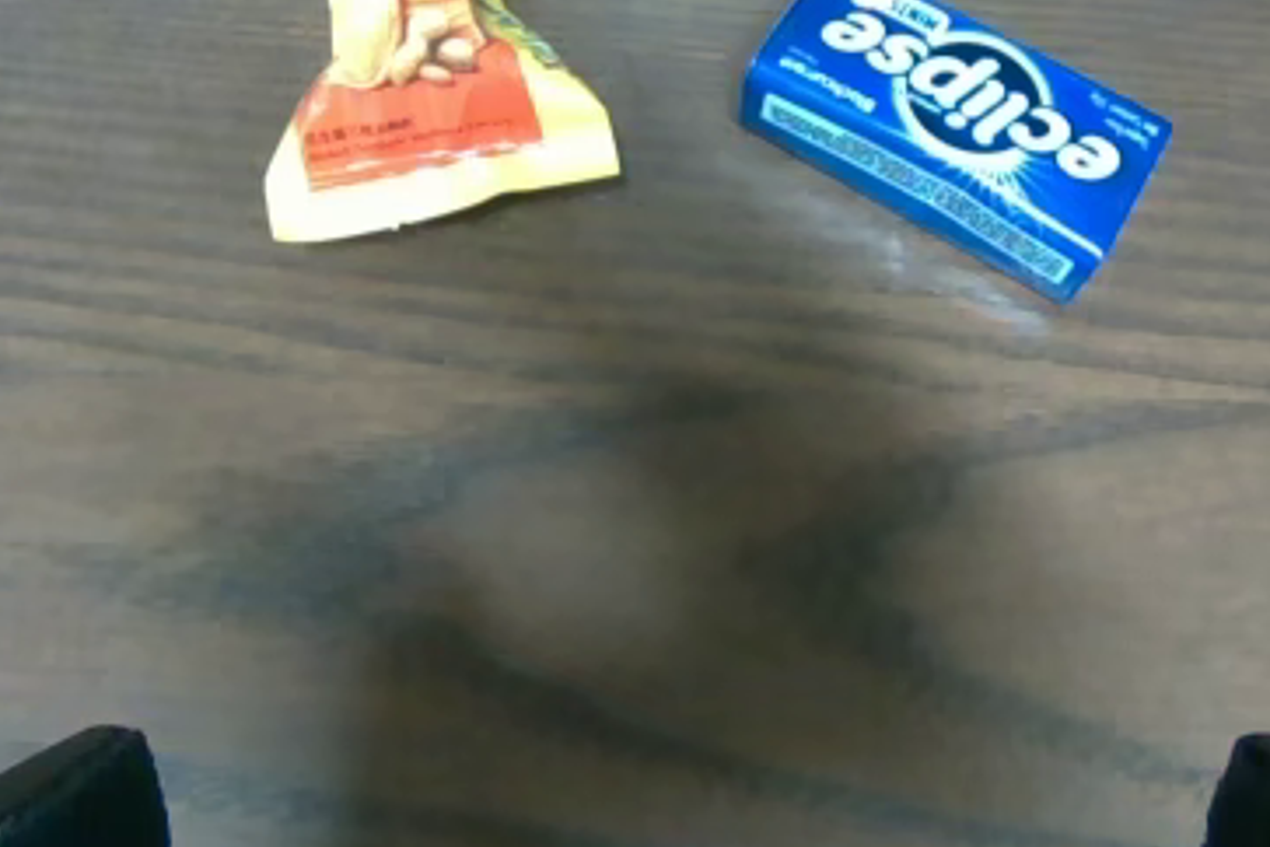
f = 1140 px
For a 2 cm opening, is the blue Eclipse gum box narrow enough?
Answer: no
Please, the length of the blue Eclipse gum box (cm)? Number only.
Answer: 7.6
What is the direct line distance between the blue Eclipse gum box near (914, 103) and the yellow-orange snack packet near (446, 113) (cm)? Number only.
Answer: 8.8
